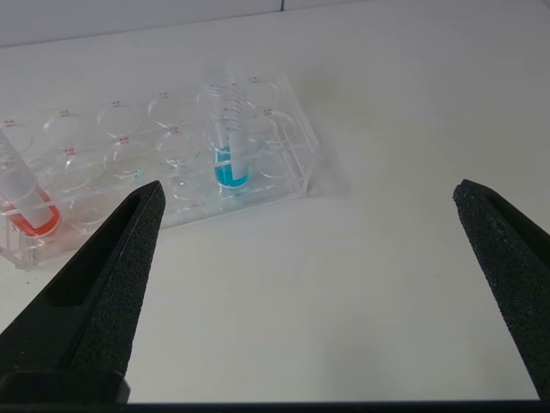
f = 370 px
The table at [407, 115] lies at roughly 42 centimetres from the camera.
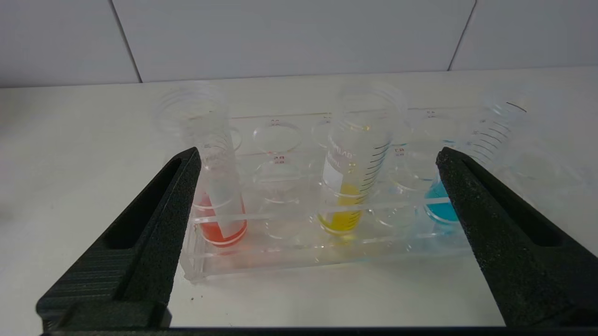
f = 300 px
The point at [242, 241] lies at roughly 22 centimetres from the camera.
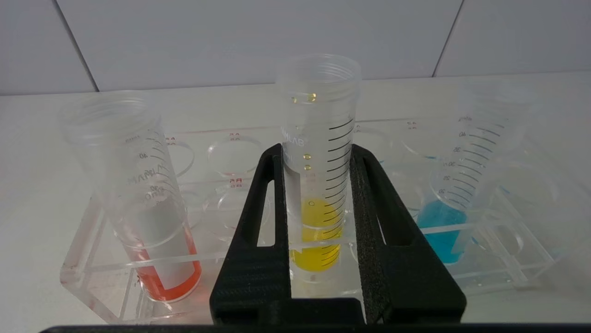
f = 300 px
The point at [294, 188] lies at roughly 13 centimetres from the camera.
